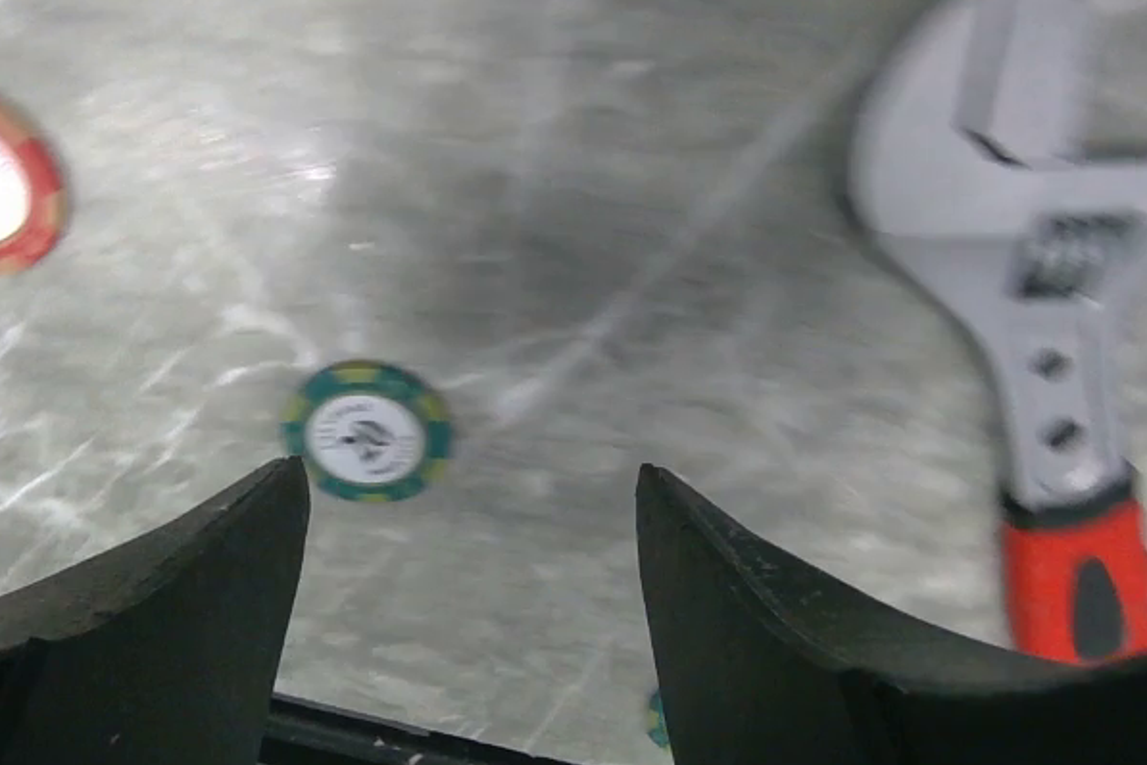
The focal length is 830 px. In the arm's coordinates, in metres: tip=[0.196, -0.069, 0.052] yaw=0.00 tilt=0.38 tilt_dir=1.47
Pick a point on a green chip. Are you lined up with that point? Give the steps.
Green chip: at (366, 416)
Spot straight below the gripper: (470, 360)
Offset right in the image ≈ -0.025 m
Offset up in the image ≈ -0.014 m
Image right, in the arm's axes = (cos(yaw), sin(yaw)) = (cos(0.00), sin(0.00)) = (1.000, 0.000)
Image up, in the arm's axes = (-sin(yaw), cos(yaw)) = (0.000, 1.000)
Move = offset right × image right + offset up × image up = -0.025 × (1.000, 0.000) + (-0.014) × (0.000, 1.000) = (-0.025, -0.014) m
Target = tip + move = (0.196, -0.069) + (-0.025, -0.014) = (0.171, -0.083) m
Distance to move = √((-0.025)² + (-0.014)²) = 0.029 m
Lined up (within 0.02 m)? 0.029 ≥ 0.02, so no
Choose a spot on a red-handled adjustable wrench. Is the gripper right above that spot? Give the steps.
Red-handled adjustable wrench: at (1023, 225)
Spot straight below the gripper: (470, 360)
Offset right in the image ≈ 0.106 m
Offset up in the image ≈ 0.039 m
Image right, in the arm's axes = (cos(yaw), sin(yaw)) = (cos(0.00), sin(0.00)) = (1.000, 0.000)
Image up, in the arm's axes = (-sin(yaw), cos(yaw)) = (0.000, 1.000)
Move = offset right × image right + offset up × image up = 0.106 × (1.000, 0.000) + 0.039 × (0.000, 1.000) = (0.106, 0.039) m
Target = tip + move = (0.196, -0.069) + (0.106, 0.039) = (0.302, -0.030) m
Distance to move = √(0.106² + 0.039²) = 0.113 m
Lined up (within 0.02 m)? 0.113 ≥ 0.02, so no
